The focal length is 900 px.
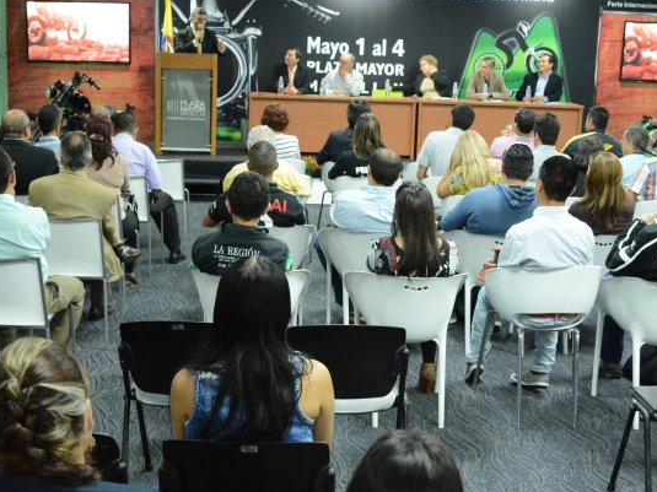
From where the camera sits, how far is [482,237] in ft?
16.2

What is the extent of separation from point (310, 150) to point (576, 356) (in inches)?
286

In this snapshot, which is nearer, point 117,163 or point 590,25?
point 117,163

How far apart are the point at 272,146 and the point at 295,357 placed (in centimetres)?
299

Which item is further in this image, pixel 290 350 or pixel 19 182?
pixel 19 182

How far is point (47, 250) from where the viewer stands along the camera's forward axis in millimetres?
4995

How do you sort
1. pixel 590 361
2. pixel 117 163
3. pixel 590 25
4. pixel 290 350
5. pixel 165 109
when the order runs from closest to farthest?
pixel 290 350 → pixel 590 361 → pixel 117 163 → pixel 165 109 → pixel 590 25

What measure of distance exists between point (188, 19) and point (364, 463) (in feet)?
38.9

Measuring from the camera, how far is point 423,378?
183 inches

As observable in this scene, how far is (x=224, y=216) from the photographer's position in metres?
4.93

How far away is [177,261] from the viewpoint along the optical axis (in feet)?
24.0

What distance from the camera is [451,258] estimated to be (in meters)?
4.20

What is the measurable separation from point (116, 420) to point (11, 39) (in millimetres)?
10184

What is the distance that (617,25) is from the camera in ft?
43.6

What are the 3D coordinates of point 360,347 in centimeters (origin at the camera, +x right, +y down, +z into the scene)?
(12, 37, 328)

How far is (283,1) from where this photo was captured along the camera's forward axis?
12.7m

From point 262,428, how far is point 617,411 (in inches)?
106

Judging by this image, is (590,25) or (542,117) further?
(590,25)

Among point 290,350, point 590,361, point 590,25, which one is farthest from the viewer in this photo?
point 590,25

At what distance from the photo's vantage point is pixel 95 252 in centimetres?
503

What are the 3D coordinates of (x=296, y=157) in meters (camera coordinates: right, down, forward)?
(-0.27, -0.75, 7.60)

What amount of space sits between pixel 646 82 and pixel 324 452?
12.6m

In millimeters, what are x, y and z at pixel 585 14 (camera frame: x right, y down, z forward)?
(3730, -3373, 13005)
